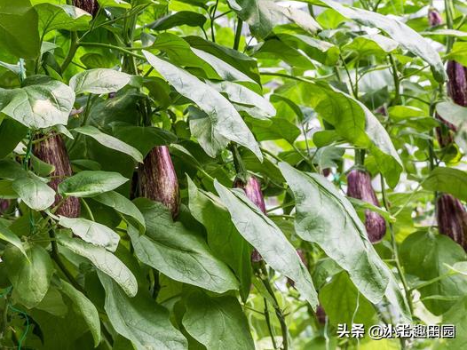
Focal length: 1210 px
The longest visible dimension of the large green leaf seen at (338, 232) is 0.32 m.
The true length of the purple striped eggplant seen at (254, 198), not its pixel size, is 0.15 m.
